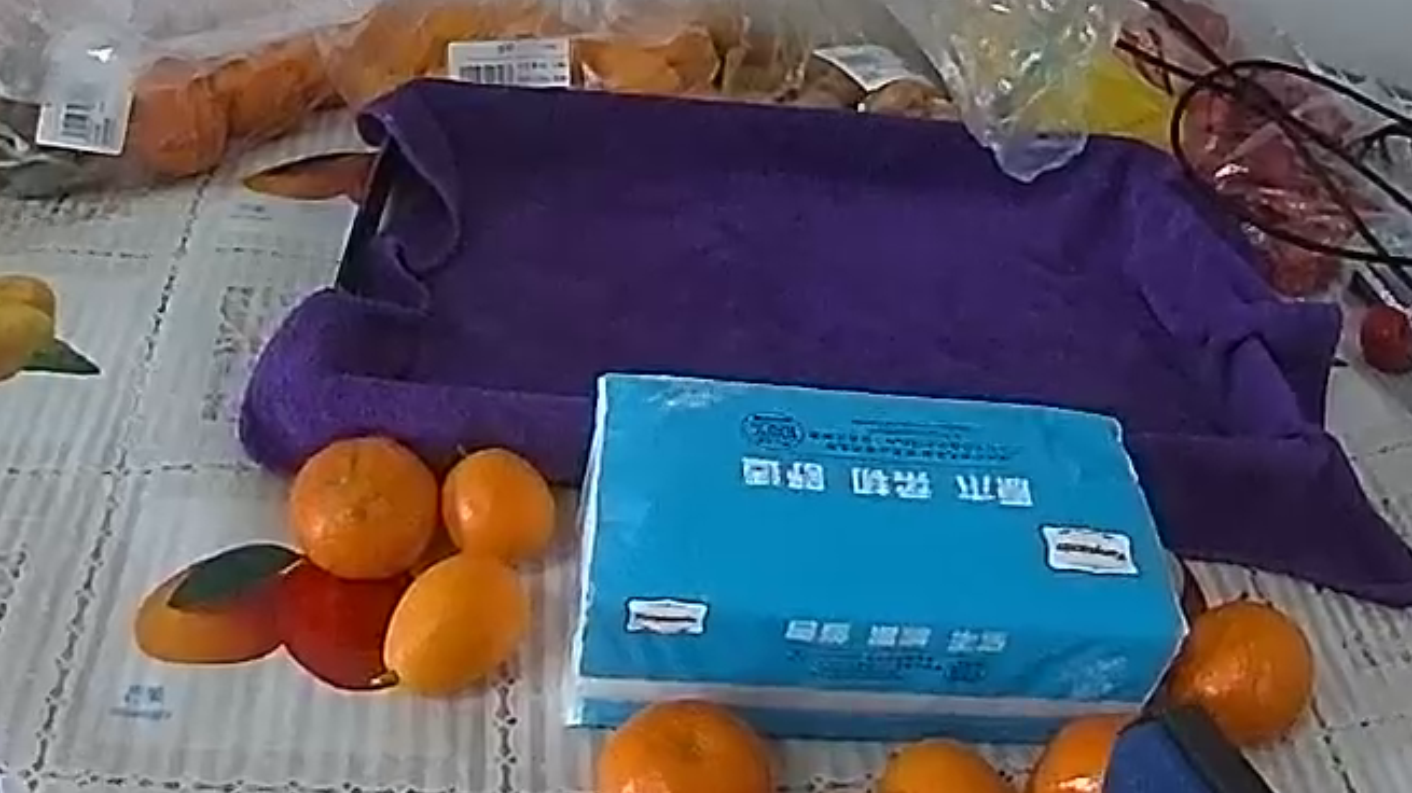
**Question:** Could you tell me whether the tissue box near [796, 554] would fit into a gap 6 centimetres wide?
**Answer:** No.

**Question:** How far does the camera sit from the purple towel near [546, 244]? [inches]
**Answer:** 20.5 inches.

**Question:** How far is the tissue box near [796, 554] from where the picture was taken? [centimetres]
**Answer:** 31.6 centimetres.

